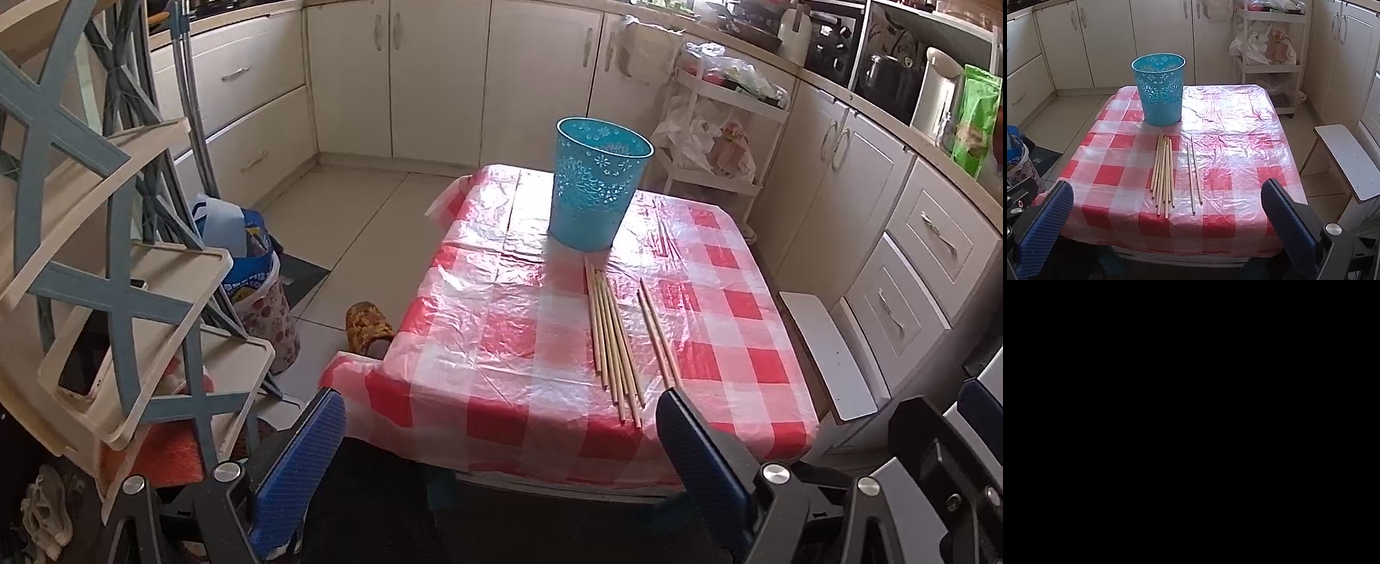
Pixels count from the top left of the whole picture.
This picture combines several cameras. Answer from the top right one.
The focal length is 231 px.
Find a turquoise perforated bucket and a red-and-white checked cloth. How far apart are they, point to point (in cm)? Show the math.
Turquoise perforated bucket: at (1160, 95), depth: about 54.2 cm
Red-and-white checked cloth: at (1121, 175), depth: about 46.7 cm
Difference across the image: about 19.2 cm
Depth difference = 54.2 - 46.7 = 7.5 cm
Straight-line distance = sqrt(difference across the image^2 + depth difference^2) = sqrt(19.2^2 + 7.5^2) = 20.6 cm
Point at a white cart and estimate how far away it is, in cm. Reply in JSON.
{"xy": [1270, 55], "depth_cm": 116.3}
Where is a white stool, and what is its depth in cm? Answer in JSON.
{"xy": [1349, 160], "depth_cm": 61.3}
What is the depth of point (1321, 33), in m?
1.009
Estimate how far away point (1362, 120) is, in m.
0.697
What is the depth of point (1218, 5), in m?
1.082
